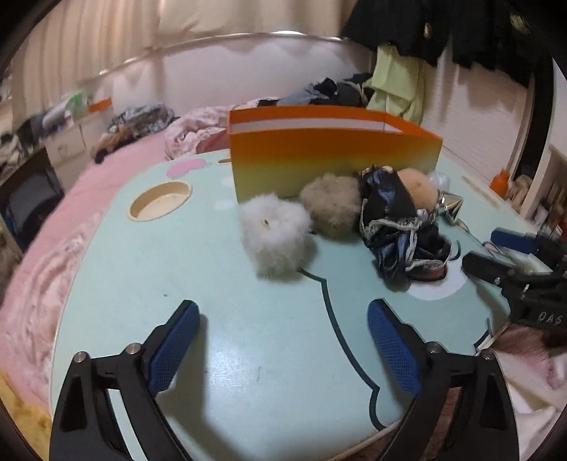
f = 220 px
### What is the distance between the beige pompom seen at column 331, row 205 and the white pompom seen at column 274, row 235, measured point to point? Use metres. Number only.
0.046

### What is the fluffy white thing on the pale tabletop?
A pompom

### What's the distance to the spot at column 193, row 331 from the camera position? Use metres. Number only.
0.098

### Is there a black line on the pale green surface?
Yes, there is.

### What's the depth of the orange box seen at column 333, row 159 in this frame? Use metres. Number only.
0.171

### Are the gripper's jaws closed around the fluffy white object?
No, the jaws are open and not holding it.

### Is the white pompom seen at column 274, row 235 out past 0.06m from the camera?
Yes.

